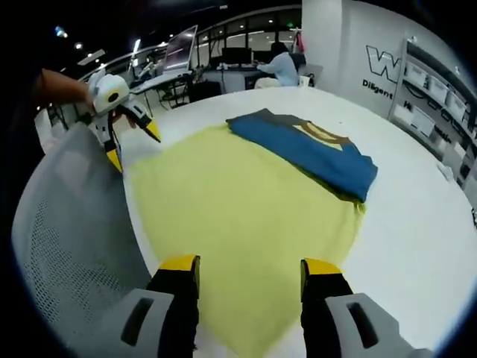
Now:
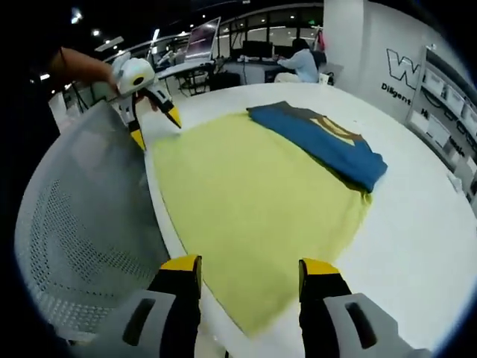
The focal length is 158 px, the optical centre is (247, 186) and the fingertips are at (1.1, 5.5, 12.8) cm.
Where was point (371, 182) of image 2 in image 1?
[363, 190]
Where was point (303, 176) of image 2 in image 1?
[290, 191]
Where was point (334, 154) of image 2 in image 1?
[321, 163]
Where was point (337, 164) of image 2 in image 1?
[325, 173]
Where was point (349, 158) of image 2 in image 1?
[337, 165]
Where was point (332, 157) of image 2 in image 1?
[319, 166]
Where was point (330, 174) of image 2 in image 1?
[319, 185]
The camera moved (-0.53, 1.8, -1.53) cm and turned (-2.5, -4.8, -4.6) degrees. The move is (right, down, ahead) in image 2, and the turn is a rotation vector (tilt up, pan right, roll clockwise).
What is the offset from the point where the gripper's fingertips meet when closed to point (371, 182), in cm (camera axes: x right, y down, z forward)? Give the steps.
In image 1: (363, 190)
Lens distortion: too large to triangulate
Depth by eye ≈ 19.5 cm
Right of the camera ≈ 19.8 cm
Down from the camera ≈ -0.7 cm
From the fingertips = (right, down, depth) − fingertips = (19.8, -0.7, 19.5) − (1.1, 5.5, 12.8) = (18.7, -6.2, 6.7) cm
Would closing now pinch that exact spot? no
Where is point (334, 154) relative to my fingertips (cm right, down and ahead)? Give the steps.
In image 1: (321, 163)
Lens distortion: too large to triangulate
Depth by eye ≈ 26.1 cm
Right of the camera ≈ 16.4 cm
Down from the camera ≈ -6.0 cm
From the fingertips = (right, down, depth) − fingertips = (16.4, -6.0, 26.1) − (1.1, 5.5, 12.8) = (15.3, -11.5, 13.3) cm
Would closing now pinch that exact spot? no
